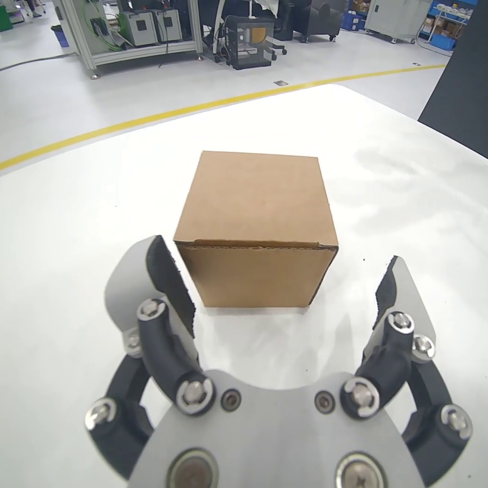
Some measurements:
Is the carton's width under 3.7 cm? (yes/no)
no
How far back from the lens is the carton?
I'd estimate 11.3 cm.
